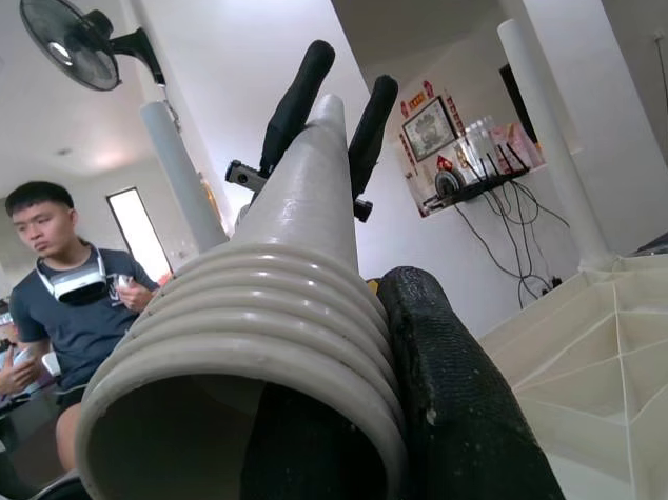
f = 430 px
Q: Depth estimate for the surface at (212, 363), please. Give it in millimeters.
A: Approximately 64 mm
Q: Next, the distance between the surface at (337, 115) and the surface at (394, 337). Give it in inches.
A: Approximately 10.2 in
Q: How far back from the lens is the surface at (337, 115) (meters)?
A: Approximately 0.303 m
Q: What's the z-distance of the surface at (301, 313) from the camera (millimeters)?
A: Approximately 65 mm
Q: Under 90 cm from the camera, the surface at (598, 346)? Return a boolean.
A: True
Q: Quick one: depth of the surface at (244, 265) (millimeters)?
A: Approximately 68 mm
